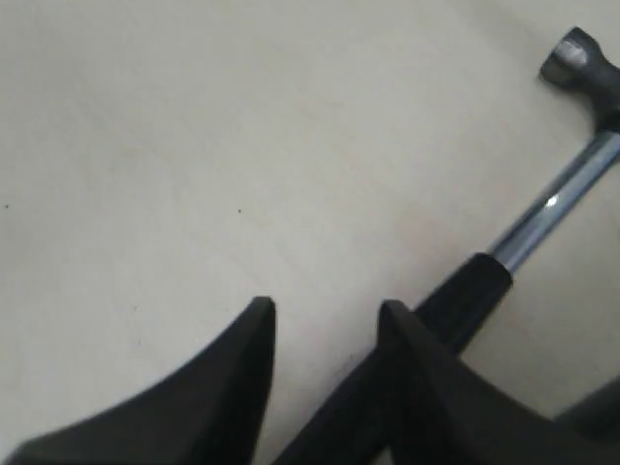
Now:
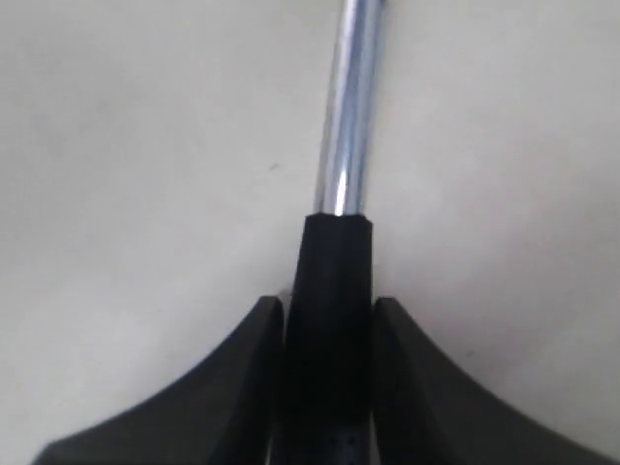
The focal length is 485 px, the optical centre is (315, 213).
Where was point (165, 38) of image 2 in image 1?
[149, 138]
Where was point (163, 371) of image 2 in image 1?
[112, 358]
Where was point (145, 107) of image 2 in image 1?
[128, 179]
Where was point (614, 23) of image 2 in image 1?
[431, 159]
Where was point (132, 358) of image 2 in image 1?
[91, 348]
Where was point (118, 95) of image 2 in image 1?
[111, 170]
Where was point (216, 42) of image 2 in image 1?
[182, 144]
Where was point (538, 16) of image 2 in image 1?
[386, 151]
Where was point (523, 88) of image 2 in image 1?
[373, 192]
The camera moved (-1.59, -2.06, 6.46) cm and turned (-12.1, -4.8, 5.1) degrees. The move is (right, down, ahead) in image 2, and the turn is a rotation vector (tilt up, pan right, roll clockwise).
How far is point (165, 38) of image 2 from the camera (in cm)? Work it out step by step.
Same point in image 1: (149, 138)
Lens distortion: small
Without the rotation = (149, 138) rotated by (12.1, 4.8, -5.1) degrees = (175, 46)
Shift in x = 175 - 165 = 10 px
Pixels from centre = 175 - 315 = -140 px
Depth = (focal length * move right - pixels from centre * move ahead) / shift = (485 * (-1.59) - (-140) * 6.46) / 10 = (-771.15 - (-904.4)) / 10 = 133.25 / 10 = 13.3 cm
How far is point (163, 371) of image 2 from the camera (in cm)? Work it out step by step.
Same point in image 1: (112, 358)
Lens distortion: small
Without the rotation = (112, 358) rotated by (12.1, 4.8, -5.1) degrees = (174, 263)
Shift in y = 263 - 371 = -108 px
Pixels from centre = 263 - 213 = 50 px
Depth = (focal length * move down - pixels from centre * move ahead) / shift = (485 * (-2.06) - 50 * 6.46) / (-108) = (-999.1 - 323) / (-108) = -1322.1 / (-108) = 12.2 cm
